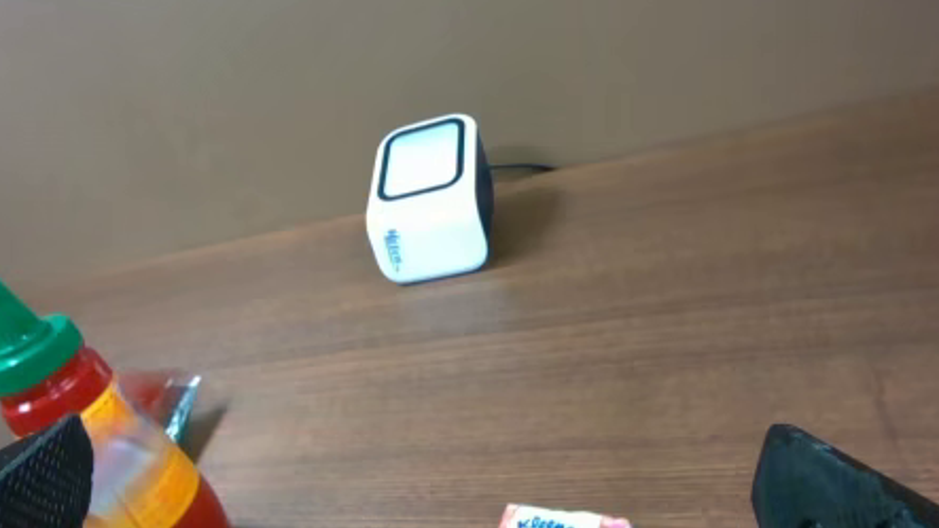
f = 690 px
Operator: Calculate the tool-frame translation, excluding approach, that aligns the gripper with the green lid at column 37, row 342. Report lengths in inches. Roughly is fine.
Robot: 6 in to the left / 4 in down
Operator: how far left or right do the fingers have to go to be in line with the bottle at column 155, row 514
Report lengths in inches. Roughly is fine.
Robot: 5 in to the left
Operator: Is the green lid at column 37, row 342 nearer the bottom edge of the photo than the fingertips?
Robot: no
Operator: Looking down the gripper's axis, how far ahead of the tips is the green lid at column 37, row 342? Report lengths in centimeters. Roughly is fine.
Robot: 16 cm
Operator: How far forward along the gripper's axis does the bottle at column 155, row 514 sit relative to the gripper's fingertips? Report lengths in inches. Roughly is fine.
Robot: 6 in
